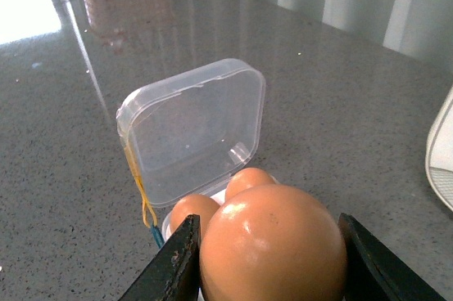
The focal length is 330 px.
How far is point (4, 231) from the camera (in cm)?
29.0
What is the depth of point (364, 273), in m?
0.08
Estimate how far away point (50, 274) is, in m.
0.25
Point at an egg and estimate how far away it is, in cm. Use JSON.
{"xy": [272, 256], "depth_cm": 7.4}
